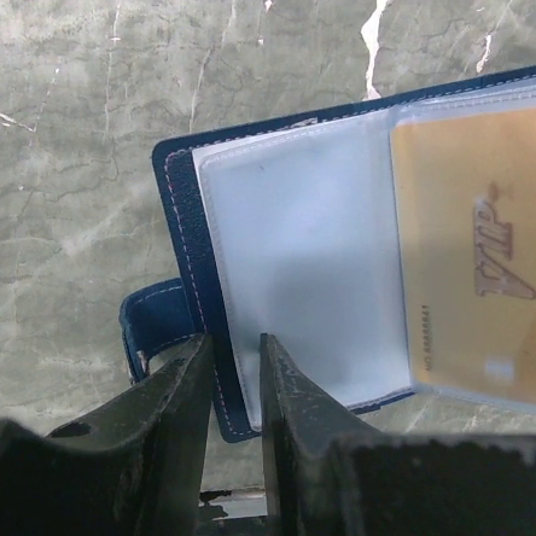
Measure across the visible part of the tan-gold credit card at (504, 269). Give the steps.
Real size ≈ 8.5 cm
Edges: (499, 398), (511, 110)
Apparent size = √((511 - 499)² + (398 - 110)²) = 288 px
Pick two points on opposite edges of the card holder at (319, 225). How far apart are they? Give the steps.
Real size ≈ 9.5 cm
Edges: (413, 104), (472, 399)
Apparent size = √((472 - 413)² + (399 - 104)²) = 301 px
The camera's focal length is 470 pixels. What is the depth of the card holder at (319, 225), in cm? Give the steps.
Distance = focal length × real size / apparent size = 470 × 9.5 / 301 = 14.8 cm
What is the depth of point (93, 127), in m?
0.129
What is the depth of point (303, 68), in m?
0.134
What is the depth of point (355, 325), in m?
0.154
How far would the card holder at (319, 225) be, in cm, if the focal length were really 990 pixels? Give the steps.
Distance = focal length × real size / apparent size = 990 × 9.5 / 301 = 31.2 cm
